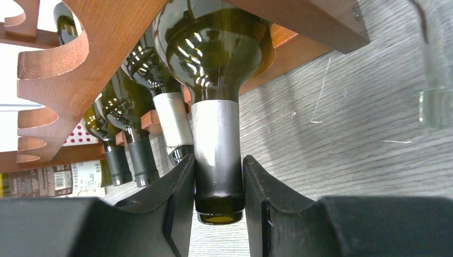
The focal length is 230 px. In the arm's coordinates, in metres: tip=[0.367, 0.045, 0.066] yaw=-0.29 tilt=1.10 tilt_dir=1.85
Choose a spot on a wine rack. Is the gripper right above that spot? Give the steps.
Wine rack: pixel (65, 72)
Spot straight below the gripper: (273, 151)
Gap right in the picture ≈ -0.026 m
Gap up in the picture ≈ 0.049 m
Picture right, in the arm's axes = (cos(yaw), sin(yaw)) = (cos(-0.29), sin(-0.29)) = (0.958, -0.286)
Picture up, in the arm's axes = (-sin(yaw), cos(yaw)) = (0.286, 0.958)
Move = gap right × picture right + gap up × picture up = -0.026 × (0.958, -0.286) + 0.049 × (0.286, 0.958) = (-0.011, 0.054) m
New position = tip + move = (0.367, 0.045) + (-0.011, 0.054) = (0.356, 0.099) m
Distance to move = √((-0.011)² + 0.054²) = 0.055 m
Lined up (within 0.02 m)? 0.055 ≥ 0.02, so no
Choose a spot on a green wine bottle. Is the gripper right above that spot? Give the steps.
Green wine bottle: pixel (123, 101)
Spot straight below the gripper: (273, 151)
Gap right in the picture ≈ -0.181 m
Gap up in the picture ≈ 0.051 m
Picture right, in the arm's axes = (cos(yaw), sin(yaw)) = (cos(-0.29), sin(-0.29)) = (0.958, -0.286)
Picture up, in the arm's axes = (-sin(yaw), cos(yaw)) = (0.286, 0.958)
Move = gap right × picture right + gap up × picture up = -0.181 × (0.958, -0.286) + 0.051 × (0.286, 0.958) = (-0.159, 0.101) m
New position = tip + move = (0.367, 0.045) + (-0.159, 0.101) = (0.208, 0.146) m
Distance to move = √((-0.159)² + 0.101²) = 0.188 m
Lined up (within 0.02 m)? 0.188 ≥ 0.02, so no
